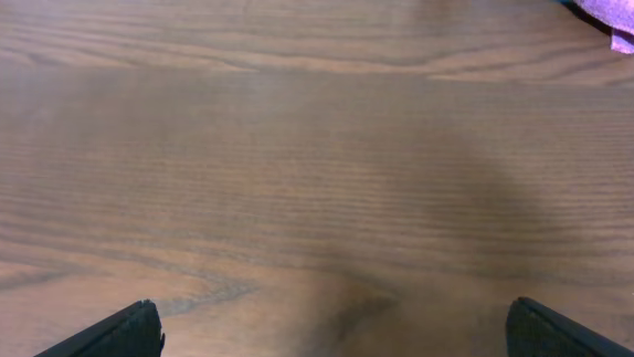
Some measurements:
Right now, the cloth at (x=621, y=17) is 0.364 metres from the gripper tips.
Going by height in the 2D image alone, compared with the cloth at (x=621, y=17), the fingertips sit lower.
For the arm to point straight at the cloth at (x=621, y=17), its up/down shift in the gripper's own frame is 0.085 metres up.
